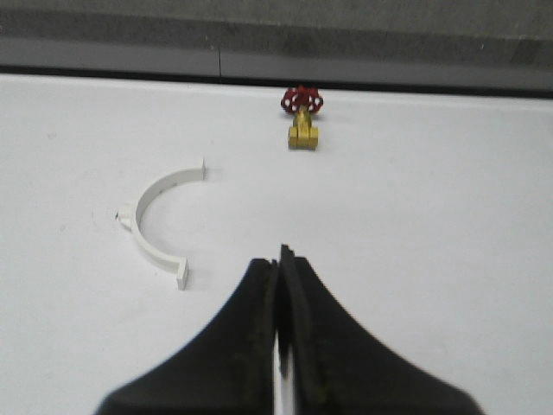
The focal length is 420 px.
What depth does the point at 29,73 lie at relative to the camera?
0.574 m

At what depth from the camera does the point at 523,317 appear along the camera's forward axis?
0.373 metres

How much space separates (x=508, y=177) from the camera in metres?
0.484

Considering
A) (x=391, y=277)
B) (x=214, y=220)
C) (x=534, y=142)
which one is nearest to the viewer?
(x=391, y=277)

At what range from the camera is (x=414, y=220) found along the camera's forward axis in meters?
0.439

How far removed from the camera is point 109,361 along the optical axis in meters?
0.333

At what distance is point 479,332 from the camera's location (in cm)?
36.3

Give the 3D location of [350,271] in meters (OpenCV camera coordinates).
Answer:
(0.068, 0.077, 0.396)

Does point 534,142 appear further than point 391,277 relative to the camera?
Yes

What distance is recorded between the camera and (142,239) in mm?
385

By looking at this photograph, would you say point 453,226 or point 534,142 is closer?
point 453,226

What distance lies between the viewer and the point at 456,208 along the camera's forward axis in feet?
1.481

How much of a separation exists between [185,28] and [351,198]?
0.950 ft

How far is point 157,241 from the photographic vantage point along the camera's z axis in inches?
16.04

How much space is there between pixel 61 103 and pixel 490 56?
543 mm

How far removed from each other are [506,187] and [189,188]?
0.350 metres

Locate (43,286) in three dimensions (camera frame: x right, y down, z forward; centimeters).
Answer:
(-20.3, 8.5, 37.1)

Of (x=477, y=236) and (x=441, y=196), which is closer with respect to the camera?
(x=477, y=236)

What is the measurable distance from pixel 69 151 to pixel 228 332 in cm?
46.1

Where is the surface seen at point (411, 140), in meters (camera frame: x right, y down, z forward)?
(0.165, -0.059, 0.520)

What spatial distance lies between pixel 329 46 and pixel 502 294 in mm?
344

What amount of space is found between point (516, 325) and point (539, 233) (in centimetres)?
11.4

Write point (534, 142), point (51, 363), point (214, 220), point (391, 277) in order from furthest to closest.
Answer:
point (534, 142) > point (214, 220) > point (391, 277) > point (51, 363)
